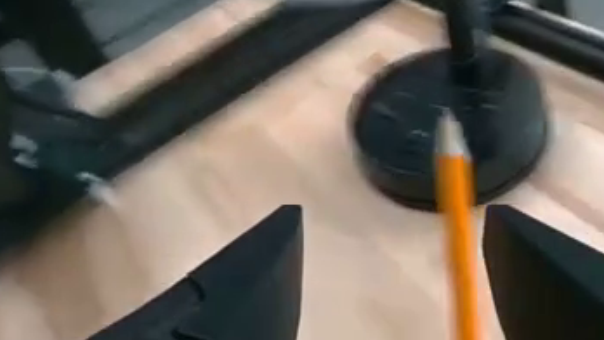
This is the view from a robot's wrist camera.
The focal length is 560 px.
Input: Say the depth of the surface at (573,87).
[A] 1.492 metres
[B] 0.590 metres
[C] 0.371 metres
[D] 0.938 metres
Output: [C] 0.371 metres
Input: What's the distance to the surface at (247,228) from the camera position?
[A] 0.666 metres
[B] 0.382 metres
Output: [B] 0.382 metres
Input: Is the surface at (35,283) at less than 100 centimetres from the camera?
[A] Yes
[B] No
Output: [A] Yes
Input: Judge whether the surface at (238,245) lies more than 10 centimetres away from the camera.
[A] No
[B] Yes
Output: [A] No
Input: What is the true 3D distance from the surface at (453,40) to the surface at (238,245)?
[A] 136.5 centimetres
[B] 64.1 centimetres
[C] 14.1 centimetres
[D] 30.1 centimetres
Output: [D] 30.1 centimetres
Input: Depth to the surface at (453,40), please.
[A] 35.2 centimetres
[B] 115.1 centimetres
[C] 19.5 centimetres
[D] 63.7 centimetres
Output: [A] 35.2 centimetres
